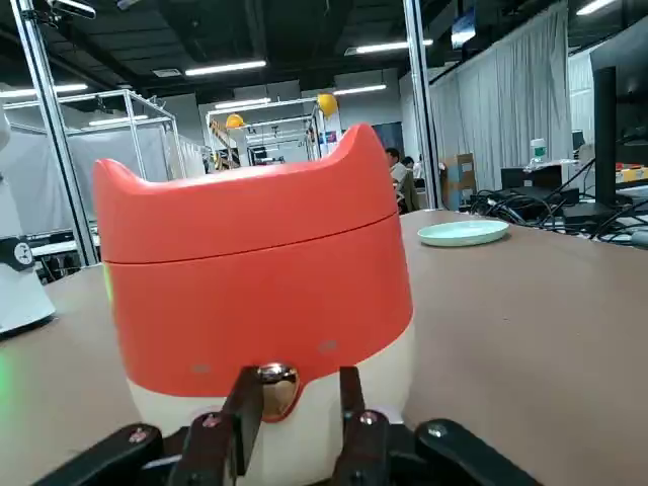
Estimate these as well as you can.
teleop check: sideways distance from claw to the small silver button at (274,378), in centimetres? Left by 1.3 cm
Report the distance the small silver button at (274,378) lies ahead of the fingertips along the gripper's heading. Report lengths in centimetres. 1.2 cm
